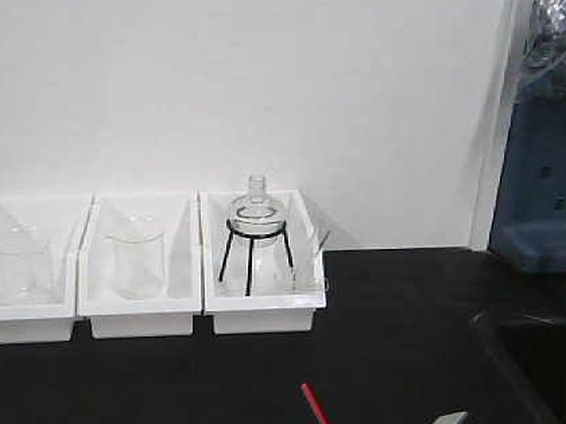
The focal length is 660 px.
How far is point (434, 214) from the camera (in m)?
1.062
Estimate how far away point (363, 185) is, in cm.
102.7
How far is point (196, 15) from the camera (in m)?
0.912
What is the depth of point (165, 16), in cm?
90.9
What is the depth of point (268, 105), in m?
0.972
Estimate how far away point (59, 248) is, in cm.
102.0
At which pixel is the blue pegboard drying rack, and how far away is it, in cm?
(551, 218), 105.7 cm
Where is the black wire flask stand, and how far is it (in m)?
(249, 257), 1.032 m
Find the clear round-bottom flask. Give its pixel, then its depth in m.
(255, 220), 0.902 m
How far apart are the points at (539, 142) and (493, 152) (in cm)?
6.7
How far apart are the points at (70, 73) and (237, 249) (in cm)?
36.6
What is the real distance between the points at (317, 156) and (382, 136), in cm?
10.1
